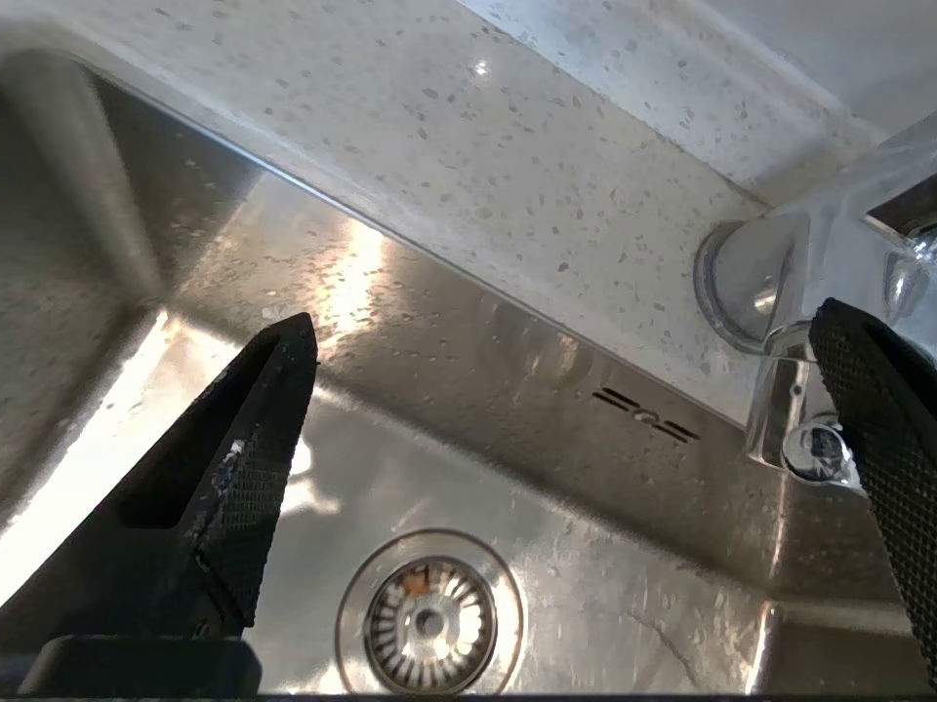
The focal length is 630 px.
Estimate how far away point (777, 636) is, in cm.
44.7
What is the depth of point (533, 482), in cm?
42.8
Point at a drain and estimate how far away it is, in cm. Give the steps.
Position in the image: (431, 601)
Edge pixels: (341, 610), (521, 616)
Size in the image = √((521 − 341)² + (616 − 610)²) = 180 px
Real size ≈ 11.2 cm
Distance from the camera = focal length × real size ÷ size in the image = 630 × 11.2 ÷ 180 = 39.2 cm
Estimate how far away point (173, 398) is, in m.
0.35
